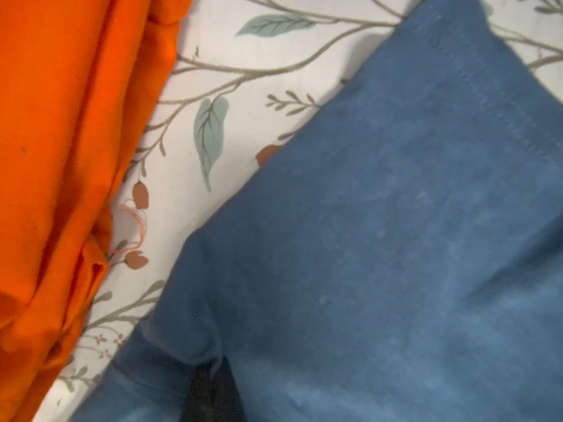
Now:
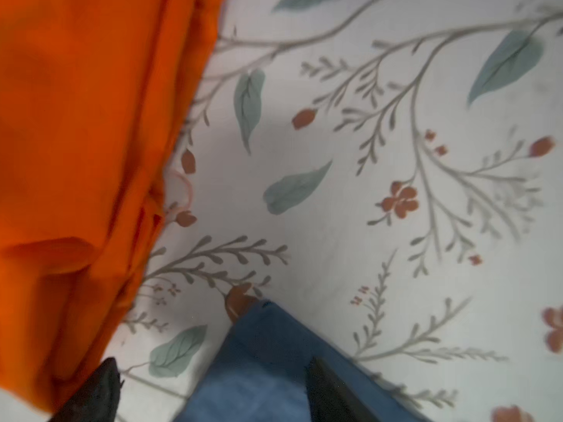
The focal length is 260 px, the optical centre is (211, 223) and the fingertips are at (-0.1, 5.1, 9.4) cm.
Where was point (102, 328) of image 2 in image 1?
[29, 396]
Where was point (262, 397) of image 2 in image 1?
out of view
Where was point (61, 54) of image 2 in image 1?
out of view
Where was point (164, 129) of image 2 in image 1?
[109, 162]
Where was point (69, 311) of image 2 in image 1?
out of view
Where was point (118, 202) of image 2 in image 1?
[51, 245]
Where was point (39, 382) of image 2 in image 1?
out of view
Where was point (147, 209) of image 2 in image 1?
[86, 255]
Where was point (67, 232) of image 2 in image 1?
out of view
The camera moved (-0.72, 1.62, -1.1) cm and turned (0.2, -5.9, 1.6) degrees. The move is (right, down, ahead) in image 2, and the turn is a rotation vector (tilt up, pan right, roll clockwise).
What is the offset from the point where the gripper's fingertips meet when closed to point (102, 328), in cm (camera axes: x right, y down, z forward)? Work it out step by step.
Match in image 1: (29, 396)
Lens distortion: small
Corrected for the turn = (29, 396) rotated by (-0.2, 5.9, -1.6) degrees = (70, 391)
Disparity in y = 391 - 328 = 63 px
Pixels from centre = 391 - 223 = 168 px
Depth = (focal length * move down - pixels from centre * move ahead) / disparity = (260 * 1.62 - 168 * (-1.1)) / 63 = (421.2 - (-184.8)) / 63 = 606 / 63 = 9.6 cm
Right of the camera ≈ -4.0 cm
Down from the camera ≈ 3.6 cm
Offset = (right, down, depth) - fingertips = (-4.0, 3.6, 9.6) - (-0.1, 5.1, 9.4) = (-3.9, -1.5, 0.2) cm
Would closing now pinch that exact spot? maybe
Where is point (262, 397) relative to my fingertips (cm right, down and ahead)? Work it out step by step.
Match in image 1: out of view, so can't triangulate
Depth by eye ≈ 10.7 cm
Right of the camera ≈ 2.1 cm
Down from the camera ≈ 6.7 cm
Offset = (right, down, depth) - fingertips = (2.1, 6.7, 10.7) - (-0.1, 5.1, 9.4) = (2.2, 1.6, 1.3) cm
Would closing now pinch that exact spot? no
